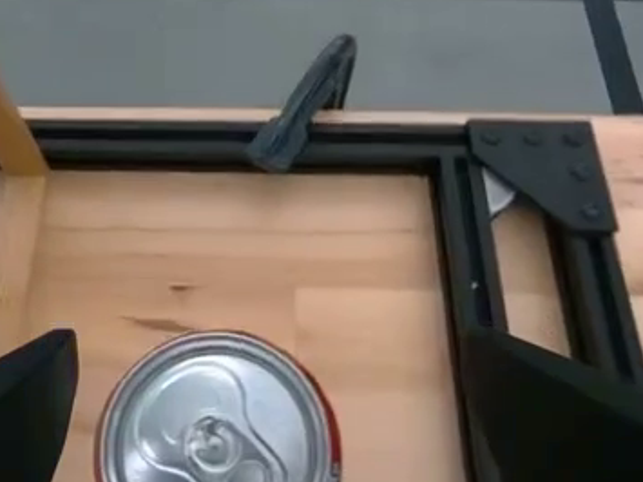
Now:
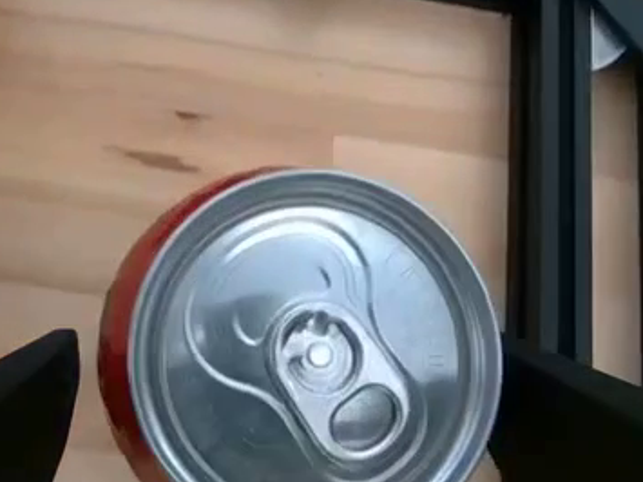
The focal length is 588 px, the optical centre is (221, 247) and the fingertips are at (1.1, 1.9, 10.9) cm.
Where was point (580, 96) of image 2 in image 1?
[483, 235]
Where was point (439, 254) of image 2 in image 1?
[292, 375]
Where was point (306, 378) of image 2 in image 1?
[208, 460]
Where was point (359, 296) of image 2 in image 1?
[237, 406]
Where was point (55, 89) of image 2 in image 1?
[86, 279]
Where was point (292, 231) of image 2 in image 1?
[195, 371]
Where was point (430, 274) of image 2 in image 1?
[283, 387]
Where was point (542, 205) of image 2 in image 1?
[469, 323]
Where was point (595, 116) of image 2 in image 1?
[504, 247]
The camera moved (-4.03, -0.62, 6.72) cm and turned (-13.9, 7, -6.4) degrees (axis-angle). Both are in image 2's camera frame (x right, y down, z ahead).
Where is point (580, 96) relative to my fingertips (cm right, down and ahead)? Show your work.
Same point in image 1: (483, 235)
Lens distortion: small
Corrected for the turn = (483, 235) rotated by (13.9, -7, 6.4) degrees = (414, 118)
Shift in x = 414 − 580 = -166 px
Pixels from centre = 414 − 221 = 193 px
Depth = (focal length × move right − pixels from centre × move ahead) / shift = (588 × (-4.03) − 193 × 6.72) / (-166) = (-2369.64 − 1296.96) / (-166) = -3666.6 / (-166) = 22.1 cm
Right of the camera ≈ 13.7 cm
Down from the camera ≈ -5.7 cm
Offset = (right, down, depth) − fingertips = (13.7, -5.7, 22.1) − (1.1, 1.9, 10.9) = (12.6, -7.6, 11.2) cm
Would closing now pinch that exact spot? no
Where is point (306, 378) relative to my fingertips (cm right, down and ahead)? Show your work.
Same point in image 1: (208, 460)
Lens distortion: small
Corrected for the turn = (208, 460) rotated by (13.9, -7, 6.4) degrees = (123, 304)
Shift in x = 123 − 306 = -183 px
Pixels from centre = 123 − 221 = -98 px
Depth = (focal length × move right − pixels from centre × move ahead) / shift = (588 × (-4.03) − (-98) × 6.72) / (-183) = (-2369.64 − (-658.56)) / (-183) = -1711.08 / (-183) = 9.4 cm
Right of the camera = (x − centre x) × depth / focal length = (306 − 221) × 9.4 / 588 = 1.4 cm
Down from the camera = (y − centre y) × depth / focal length = (378 − 247) × 9.4 / 588 = 2.1 cm
Offset = (right, down, depth) − fingertips = (1.4, 2.1, 9.4) − (1.1, 1.9, 10.9) = (0.3, 0.2, -1.5) cm
Would closing now pinch that exact spot? yes
